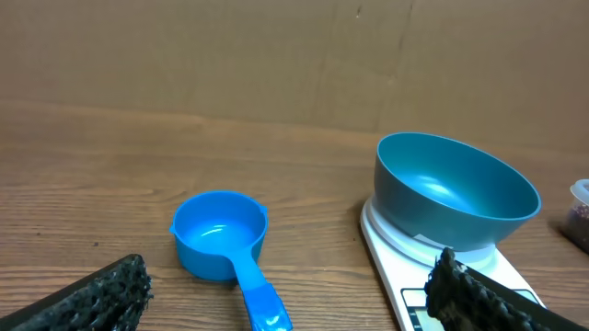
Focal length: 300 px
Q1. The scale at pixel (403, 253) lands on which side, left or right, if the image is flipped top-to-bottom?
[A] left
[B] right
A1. [B] right

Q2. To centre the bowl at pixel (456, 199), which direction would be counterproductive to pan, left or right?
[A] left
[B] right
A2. [A] left

